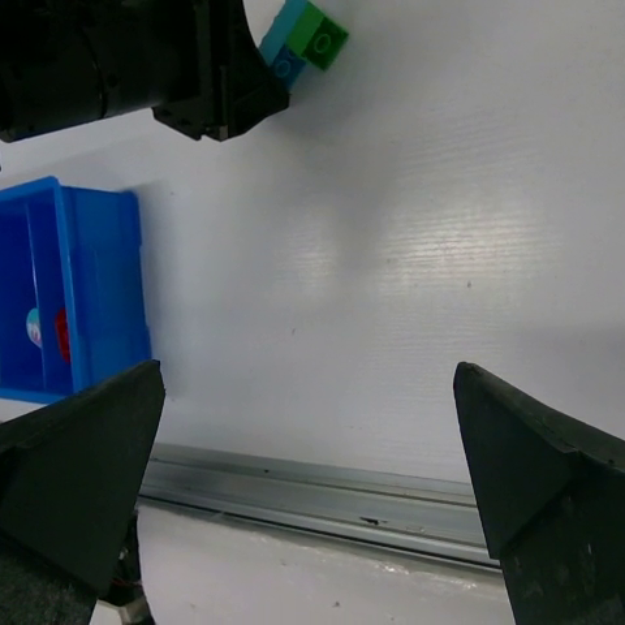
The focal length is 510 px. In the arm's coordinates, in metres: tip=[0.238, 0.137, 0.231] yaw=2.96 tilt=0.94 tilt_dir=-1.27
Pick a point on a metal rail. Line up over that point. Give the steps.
Metal rail: at (328, 501)
Going straight down, the gripper lands at: (499, 319)
Error right in the picture: about -0.136 m
Error up in the picture: about -0.159 m
Picture right, in the arm's axes = (cos(yaw), sin(yaw)) = (cos(2.96), sin(2.96)) = (-0.984, 0.181)
Picture up, in the arm's axes = (-sin(yaw), cos(yaw)) = (-0.181, -0.984)
Move = error right * picture right + error up * picture up = -0.136 * (-0.984, 0.181) + (-0.159) * (-0.181, -0.984) = (0.163, 0.132) m
Goal = tip + move = (0.238, 0.137) + (0.163, 0.132) = (0.401, 0.269) m
Length of the move = sqrt(0.163^2 + 0.132^2) = 0.210 m
Lined up before moving (within 0.02 m)? 0.210 >= 0.02, so no
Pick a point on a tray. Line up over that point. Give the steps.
Tray: at (100, 280)
Going straight down, the gripper lands at: (499, 319)
Error right in the picture: about -0.331 m
Error up in the picture: about 0.023 m
Picture right, in the arm's axes = (cos(yaw), sin(yaw)) = (cos(2.96), sin(2.96)) = (-0.984, 0.181)
Picture up, in the arm's axes = (-sin(yaw), cos(yaw)) = (-0.181, -0.984)
Move = error right * picture right + error up * picture up = -0.331 * (-0.984, 0.181) + 0.023 * (-0.181, -0.984) = (0.322, -0.083) m
Goal = tip + move = (0.238, 0.137) + (0.322, -0.083) = (0.560, 0.054) m
Length of the move = sqrt(0.322^2 + (-0.083)^2) = 0.333 m
Lined up before moving (within 0.02 m)? 0.333 >= 0.02, so no
